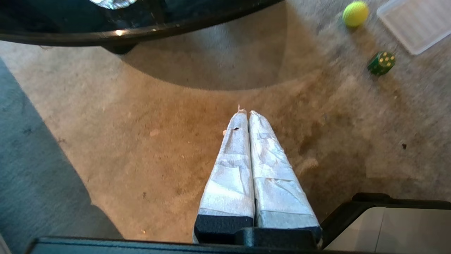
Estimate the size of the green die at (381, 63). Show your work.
Real size ≈ 5.8 cm
Endpoints: (374, 56), (388, 70)
Size in the image = √((388 - 374)² + (70 - 56)²) = 20 px
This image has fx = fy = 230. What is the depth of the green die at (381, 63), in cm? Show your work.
Distance = focal length × real size / size in the image = 230 × 5.8 / 20 = 66.7 cm
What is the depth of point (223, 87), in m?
0.684
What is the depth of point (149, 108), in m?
0.679
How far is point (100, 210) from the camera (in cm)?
63.1
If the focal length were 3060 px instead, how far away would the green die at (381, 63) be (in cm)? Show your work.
Distance = focal length × real size / size in the image = 3060 × 5.8 / 20 = 887.4 cm
